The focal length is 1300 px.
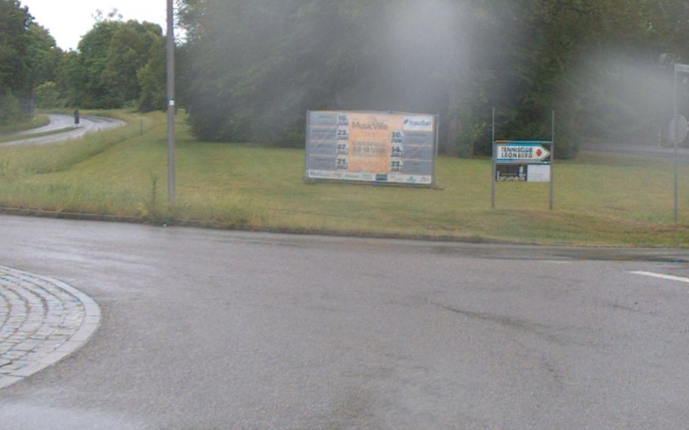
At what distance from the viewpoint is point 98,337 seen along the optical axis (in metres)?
10.0

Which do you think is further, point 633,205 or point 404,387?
point 633,205

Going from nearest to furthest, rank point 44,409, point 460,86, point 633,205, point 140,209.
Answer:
point 44,409 → point 140,209 → point 633,205 → point 460,86

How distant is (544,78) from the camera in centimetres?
6041

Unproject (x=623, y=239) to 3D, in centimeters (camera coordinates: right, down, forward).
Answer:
(522, 42, 2457)

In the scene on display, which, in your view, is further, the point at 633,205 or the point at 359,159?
the point at 359,159

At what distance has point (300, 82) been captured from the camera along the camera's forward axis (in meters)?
67.8

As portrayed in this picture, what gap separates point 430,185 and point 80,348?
25297 millimetres

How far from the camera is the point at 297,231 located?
77.9 ft

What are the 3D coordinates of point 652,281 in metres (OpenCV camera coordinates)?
(3.65, 0.74, 15.66)

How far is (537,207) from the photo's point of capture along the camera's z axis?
28.1m

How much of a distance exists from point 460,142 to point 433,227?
34.1 m

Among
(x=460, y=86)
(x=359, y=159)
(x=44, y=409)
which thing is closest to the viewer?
(x=44, y=409)

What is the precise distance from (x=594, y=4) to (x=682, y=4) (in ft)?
65.8

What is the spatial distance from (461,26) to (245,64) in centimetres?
1704

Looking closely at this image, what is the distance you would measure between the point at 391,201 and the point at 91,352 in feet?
65.9

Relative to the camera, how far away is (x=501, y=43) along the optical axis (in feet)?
201

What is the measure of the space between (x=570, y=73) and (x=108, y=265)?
47832mm

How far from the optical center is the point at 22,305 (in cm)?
1206

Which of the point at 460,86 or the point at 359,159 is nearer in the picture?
the point at 359,159

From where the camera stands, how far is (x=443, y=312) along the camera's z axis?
12.4 metres

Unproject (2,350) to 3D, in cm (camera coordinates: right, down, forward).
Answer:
(-249, 94, 949)

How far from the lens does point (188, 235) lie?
71.8 ft
